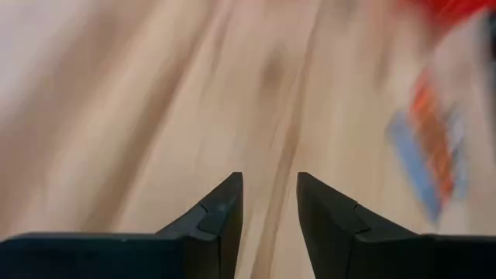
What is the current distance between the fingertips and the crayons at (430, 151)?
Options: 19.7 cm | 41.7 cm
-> 19.7 cm
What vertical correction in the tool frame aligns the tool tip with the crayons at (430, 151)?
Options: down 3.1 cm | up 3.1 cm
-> down 3.1 cm
